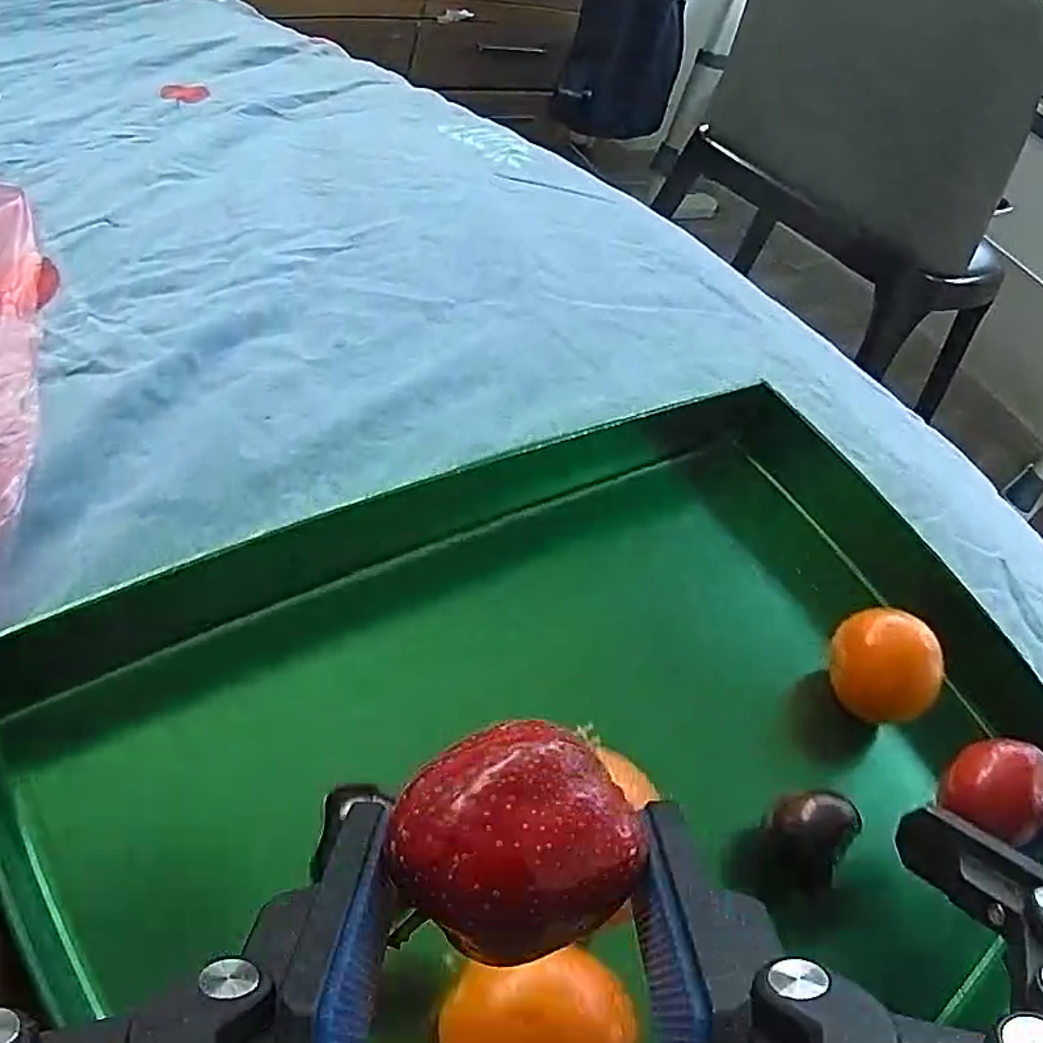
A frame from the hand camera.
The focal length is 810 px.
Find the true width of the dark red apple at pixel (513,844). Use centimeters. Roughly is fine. Around 3cm across.
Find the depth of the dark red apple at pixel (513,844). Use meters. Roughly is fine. Roughly 0.10m.
